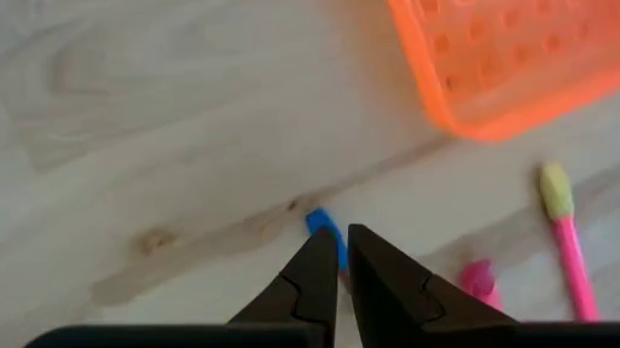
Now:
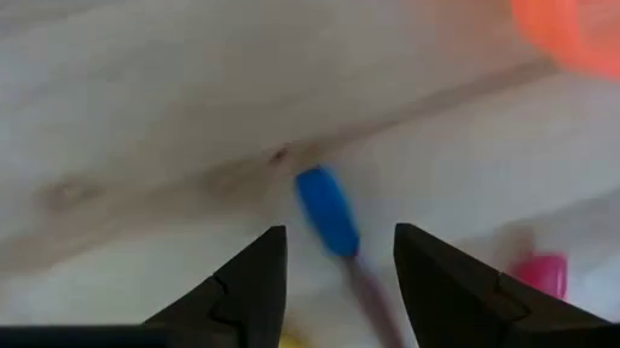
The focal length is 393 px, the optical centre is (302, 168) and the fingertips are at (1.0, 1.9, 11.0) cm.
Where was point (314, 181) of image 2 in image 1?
[317, 219]
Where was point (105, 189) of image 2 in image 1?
[178, 235]
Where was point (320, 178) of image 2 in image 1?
[320, 216]
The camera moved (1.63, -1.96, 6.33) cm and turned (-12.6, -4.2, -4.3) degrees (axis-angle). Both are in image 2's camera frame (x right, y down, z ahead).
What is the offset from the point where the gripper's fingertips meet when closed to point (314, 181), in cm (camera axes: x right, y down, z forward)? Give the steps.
Same point in image 1: (317, 219)
Lens distortion: small
With the camera's turn undone = (317, 219) rotated by (12.6, 4.2, 4.3) degrees = (345, 134)
Disparity in y = 134 - 181 = -47 px
Pixels from centre = 134 - 168 = -34 px
Depth = (focal length × move down - pixels from centre × move ahead) / disparity = (393 × (-1.96) - (-34) × 6.33) / (-47) = (-770.28 - (-215.22)) / (-47) = -555.06 / (-47) = 11.8 cm
Right of the camera = (x - centre x) × depth / focal length = (314 - 302) × 11.8 / 393 = 0.4 cm
Down from the camera = (y - centre y) × depth / focal length = (181 - 168) × 11.8 / 393 = 0.4 cm
Offset = (right, down, depth) - fingertips = (0.4, 0.4, 11.8) - (1.0, 1.9, 11.0) = (-0.6, -1.5, 0.8) cm
Between the fingers? maybe
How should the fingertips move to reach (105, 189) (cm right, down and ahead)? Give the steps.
Same point in image 1: (178, 235)
Lens distortion: small
With the camera's turn undone = (178, 235) rotated by (12.6, 4.2, 4.3) degrees = (209, 139)
Disparity in x = 209 - 105 = 104 px
Pixels from centre = 209 - 302 = -93 px
Depth = (focal length × move right - pixels from centre × move ahead) / disparity = (393 × 1.63 - (-93) × 6.33) / 104 = (640.59 - (-588.69)) / 104 = 1229.28 / 104 = 11.8 cm
Right of the camera = (x - centre x) × depth / focal length = (105 - 302) × 11.8 / 393 = -5.9 cm
Down from the camera = (y - centre y) × depth / focal length = (189 - 168) × 11.8 / 393 = 0.6 cm
Offset = (right, down, depth) - fingertips = (-5.9, 0.6, 11.8) - (1.0, 1.9, 11.0) = (-6.9, -1.3, 0.8) cm
Between the fingers? no
